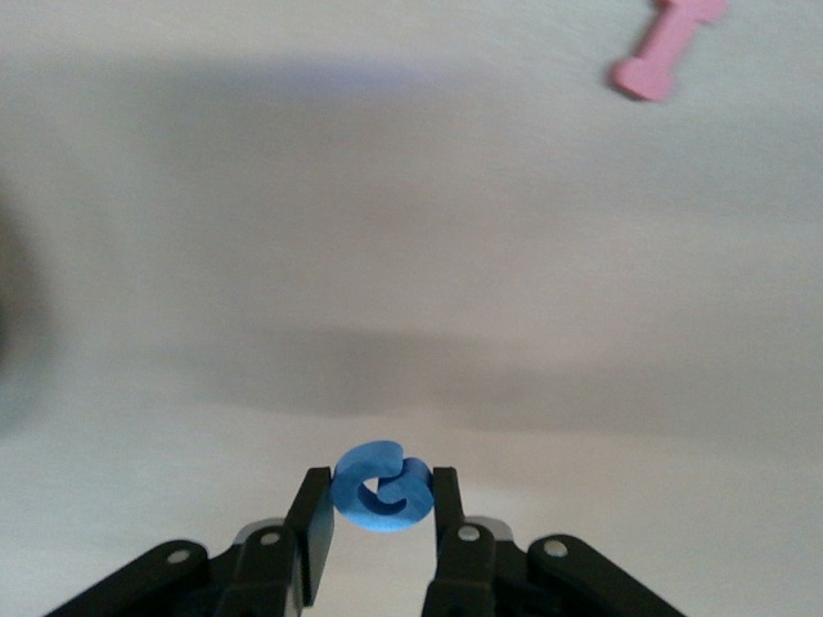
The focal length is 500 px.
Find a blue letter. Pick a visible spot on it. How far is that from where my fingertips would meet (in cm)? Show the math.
Where the fingertips would meet: pixel (381, 491), depth ~ 16.4 cm
Blue letter: pixel (382, 486), depth ~ 14.4 cm
Forward = object depth - fingertip depth = 14.4 - 16.4 = -2.0 cm
Right of the fingertips ~ 0.2 cm
Down from the fingertips ~ -0.9 cm
Total distance = sqrt(forward**2 + right**2 + down**2) = sqrt((-2.0)**2 + 0.2**2 + (-0.9)**2) = 2.2 cm
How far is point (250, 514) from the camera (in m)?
0.26
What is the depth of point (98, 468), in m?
0.25
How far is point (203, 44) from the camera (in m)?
0.15
